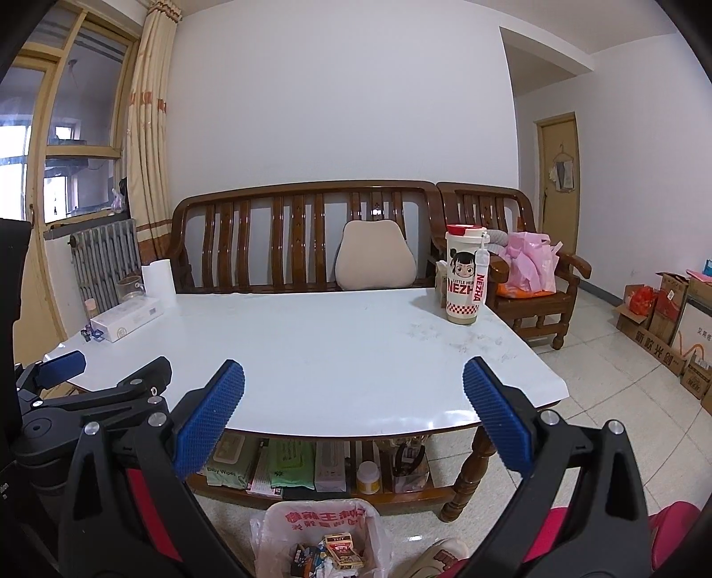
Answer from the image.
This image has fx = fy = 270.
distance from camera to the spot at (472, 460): 16.4 inches.
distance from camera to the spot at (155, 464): 1.8 inches.
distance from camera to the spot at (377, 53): 50.1 inches.
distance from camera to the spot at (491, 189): 59.5 inches.
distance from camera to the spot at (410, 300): 25.4 inches.
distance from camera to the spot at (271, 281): 61.1 inches.
